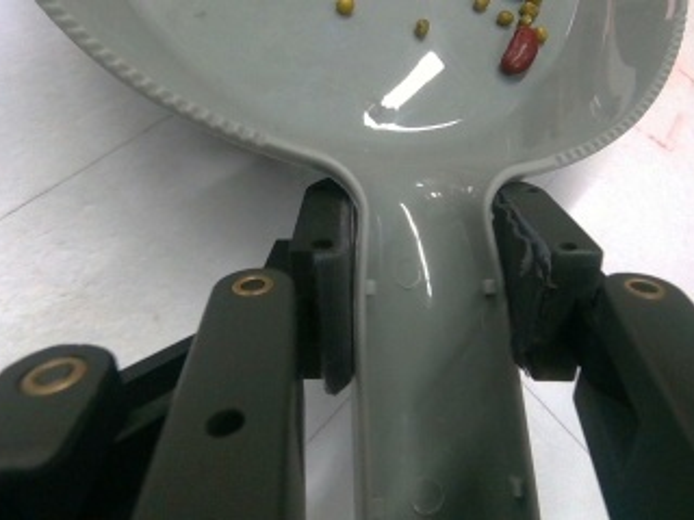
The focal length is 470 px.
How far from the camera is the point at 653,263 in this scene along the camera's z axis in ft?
0.519

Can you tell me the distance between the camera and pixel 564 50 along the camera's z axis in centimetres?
12.9

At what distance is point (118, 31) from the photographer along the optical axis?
0.300 feet

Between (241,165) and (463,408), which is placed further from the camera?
(241,165)

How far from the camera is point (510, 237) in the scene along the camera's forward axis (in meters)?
0.083

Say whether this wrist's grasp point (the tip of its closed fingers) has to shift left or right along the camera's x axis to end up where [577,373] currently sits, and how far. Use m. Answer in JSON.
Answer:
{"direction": "right", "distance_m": 0.024}

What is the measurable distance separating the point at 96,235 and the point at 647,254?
0.571 ft

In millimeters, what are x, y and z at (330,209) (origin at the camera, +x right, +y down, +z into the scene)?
(-3, -9, 88)

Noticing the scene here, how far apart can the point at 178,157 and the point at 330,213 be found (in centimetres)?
7.0

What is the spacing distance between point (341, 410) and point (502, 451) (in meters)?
0.059

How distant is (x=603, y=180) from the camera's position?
16.3 cm

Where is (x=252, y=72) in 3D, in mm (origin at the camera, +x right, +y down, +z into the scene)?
(-22, -44, 114)

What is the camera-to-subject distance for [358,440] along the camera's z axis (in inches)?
3.07

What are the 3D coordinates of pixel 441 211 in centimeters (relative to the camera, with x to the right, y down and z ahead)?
(1.9, -1.0, 9.3)

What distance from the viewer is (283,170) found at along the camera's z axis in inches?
5.55

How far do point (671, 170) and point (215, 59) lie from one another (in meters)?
0.168

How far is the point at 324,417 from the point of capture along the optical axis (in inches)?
4.89

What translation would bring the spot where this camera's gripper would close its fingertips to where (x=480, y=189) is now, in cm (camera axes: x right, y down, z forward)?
(1.3, -1.0, -1.2)

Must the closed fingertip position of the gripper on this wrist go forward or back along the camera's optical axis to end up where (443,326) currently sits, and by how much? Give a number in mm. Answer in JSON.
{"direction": "back", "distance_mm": 23}

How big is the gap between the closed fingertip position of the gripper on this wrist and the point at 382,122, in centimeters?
3.4

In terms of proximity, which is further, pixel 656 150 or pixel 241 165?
pixel 656 150

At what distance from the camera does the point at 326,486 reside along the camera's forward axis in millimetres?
119

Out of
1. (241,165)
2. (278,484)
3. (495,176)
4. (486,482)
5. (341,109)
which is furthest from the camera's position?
(241,165)

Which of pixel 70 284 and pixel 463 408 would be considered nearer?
pixel 463 408

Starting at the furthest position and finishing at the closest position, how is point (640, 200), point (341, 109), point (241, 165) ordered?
point (640, 200), point (241, 165), point (341, 109)

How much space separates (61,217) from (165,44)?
0.171ft
